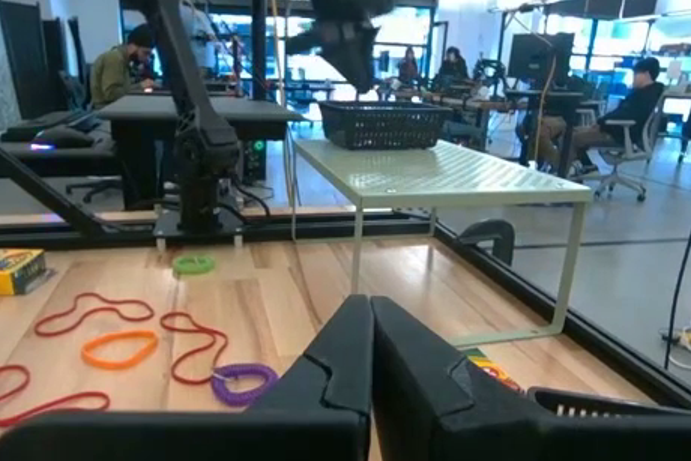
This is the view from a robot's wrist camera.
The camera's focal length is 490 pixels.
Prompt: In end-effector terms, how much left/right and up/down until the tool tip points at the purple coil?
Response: 8.7 cm to the left; 20.0 cm down

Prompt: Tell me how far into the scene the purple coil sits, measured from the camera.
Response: 38.0 cm

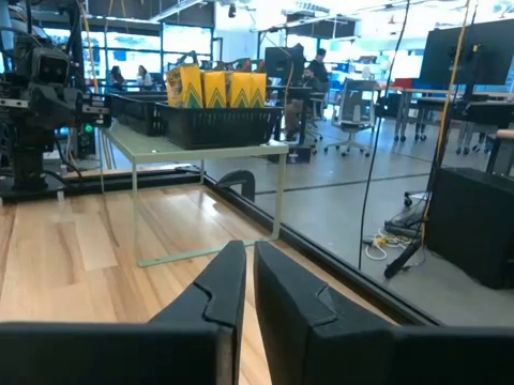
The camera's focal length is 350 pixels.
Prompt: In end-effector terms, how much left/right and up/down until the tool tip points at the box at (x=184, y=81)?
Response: 5.8 cm to the left; 3.6 cm up

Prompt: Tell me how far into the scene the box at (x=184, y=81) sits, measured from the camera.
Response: 43.9 cm

